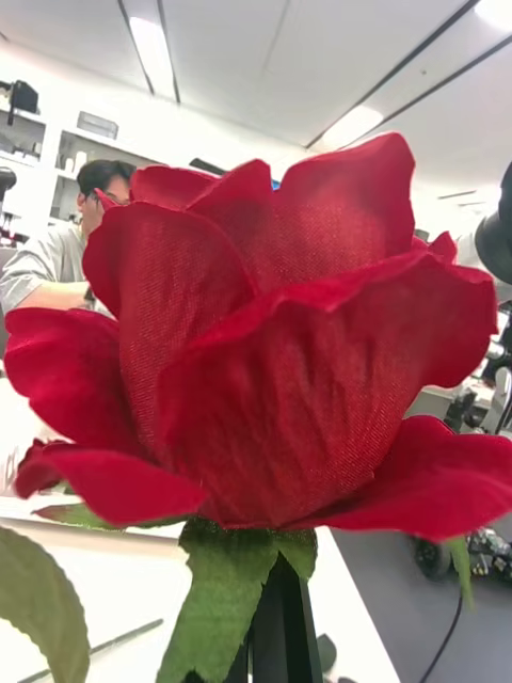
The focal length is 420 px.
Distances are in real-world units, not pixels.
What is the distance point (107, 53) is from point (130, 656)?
511.0cm

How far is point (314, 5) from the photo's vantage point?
9.170 feet

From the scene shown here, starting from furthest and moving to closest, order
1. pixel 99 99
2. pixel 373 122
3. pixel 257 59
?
pixel 99 99 > pixel 373 122 > pixel 257 59

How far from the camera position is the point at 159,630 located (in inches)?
18.93

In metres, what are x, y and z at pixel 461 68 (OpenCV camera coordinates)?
(1.482, -1.951, 2.951)

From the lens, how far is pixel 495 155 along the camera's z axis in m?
3.946

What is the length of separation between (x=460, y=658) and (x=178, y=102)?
5429 millimetres

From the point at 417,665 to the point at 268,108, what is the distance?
4.669 meters

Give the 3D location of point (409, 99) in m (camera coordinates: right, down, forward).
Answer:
(1.318, -2.055, 3.512)

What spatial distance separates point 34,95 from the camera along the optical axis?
4.412 meters

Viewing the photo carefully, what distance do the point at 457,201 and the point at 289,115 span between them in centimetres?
238.7

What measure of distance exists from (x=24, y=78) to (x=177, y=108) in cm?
166.5

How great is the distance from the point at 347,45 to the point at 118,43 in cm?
223.3

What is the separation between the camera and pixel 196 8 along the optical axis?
10.290 ft

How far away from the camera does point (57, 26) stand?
3926 millimetres

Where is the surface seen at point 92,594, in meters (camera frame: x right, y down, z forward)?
(-0.194, 0.306, 0.499)

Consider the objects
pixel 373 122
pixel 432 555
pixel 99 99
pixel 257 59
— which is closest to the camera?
pixel 432 555

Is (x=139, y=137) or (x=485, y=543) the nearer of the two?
(x=485, y=543)

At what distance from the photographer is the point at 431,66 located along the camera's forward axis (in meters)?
3.047

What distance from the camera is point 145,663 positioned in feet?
1.445

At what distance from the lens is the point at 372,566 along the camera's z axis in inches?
78.53

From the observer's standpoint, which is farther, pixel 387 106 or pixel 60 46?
pixel 60 46
